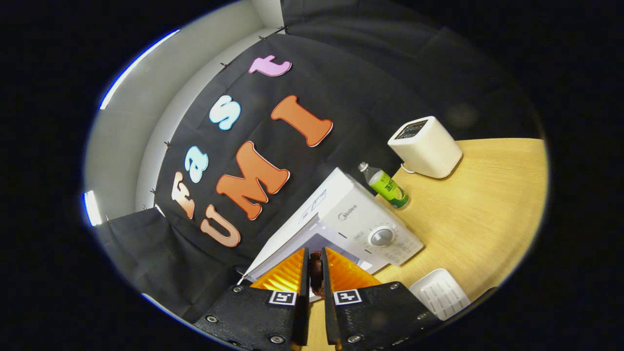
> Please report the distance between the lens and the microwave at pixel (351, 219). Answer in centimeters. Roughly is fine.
22 cm
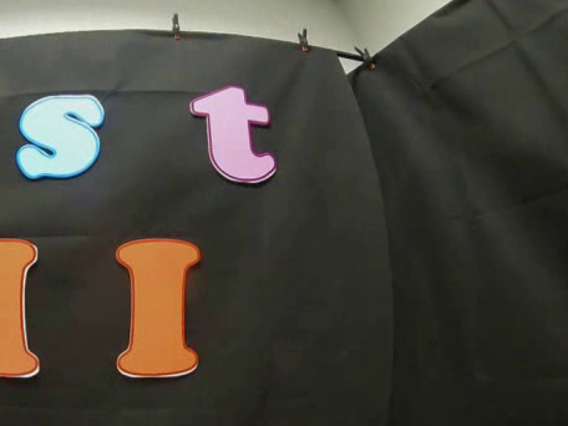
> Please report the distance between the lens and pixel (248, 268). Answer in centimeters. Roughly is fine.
79 cm
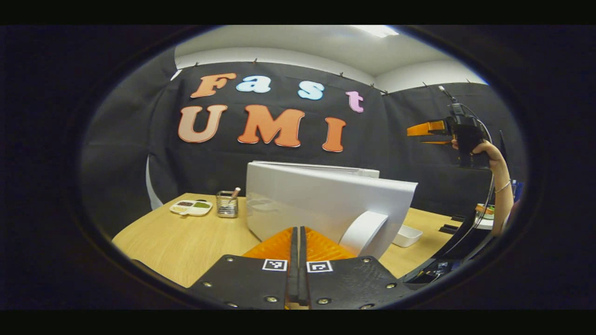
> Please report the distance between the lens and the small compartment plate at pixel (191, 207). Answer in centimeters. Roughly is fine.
47 cm
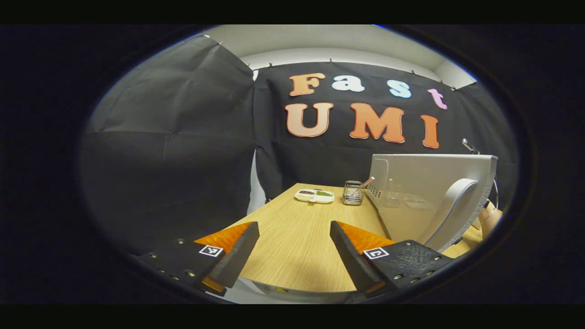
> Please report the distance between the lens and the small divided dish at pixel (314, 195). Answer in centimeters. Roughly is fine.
61 cm
